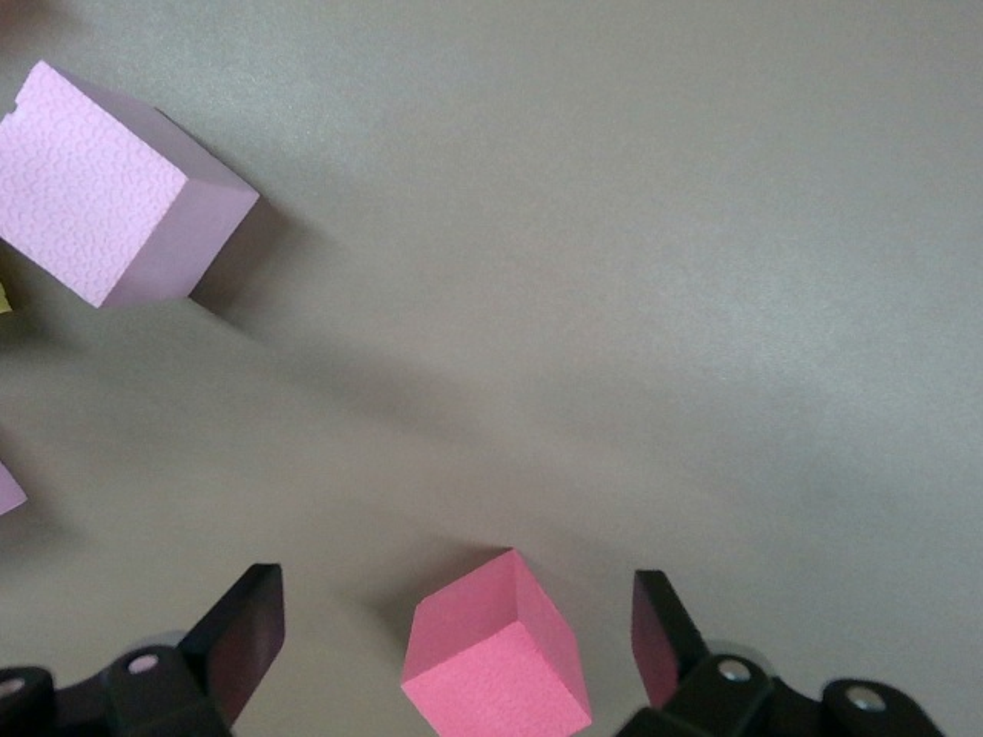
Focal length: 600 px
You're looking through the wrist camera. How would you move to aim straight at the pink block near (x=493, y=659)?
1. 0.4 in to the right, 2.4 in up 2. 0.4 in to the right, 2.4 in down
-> 2
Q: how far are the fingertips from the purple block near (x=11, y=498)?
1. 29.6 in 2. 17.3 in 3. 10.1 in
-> 3
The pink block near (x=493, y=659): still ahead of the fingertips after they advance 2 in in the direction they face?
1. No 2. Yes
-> 2
